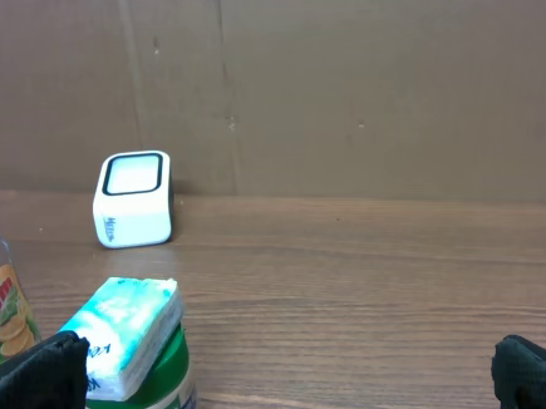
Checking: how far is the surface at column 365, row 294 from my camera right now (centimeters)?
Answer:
40.8 cm
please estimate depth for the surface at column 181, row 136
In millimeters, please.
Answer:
642 mm
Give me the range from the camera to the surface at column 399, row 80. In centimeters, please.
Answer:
54.2 cm
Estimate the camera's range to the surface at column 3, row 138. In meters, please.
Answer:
0.711 m
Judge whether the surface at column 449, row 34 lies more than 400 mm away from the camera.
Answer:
Yes
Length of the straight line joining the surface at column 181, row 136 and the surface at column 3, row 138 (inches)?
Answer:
12.6 in
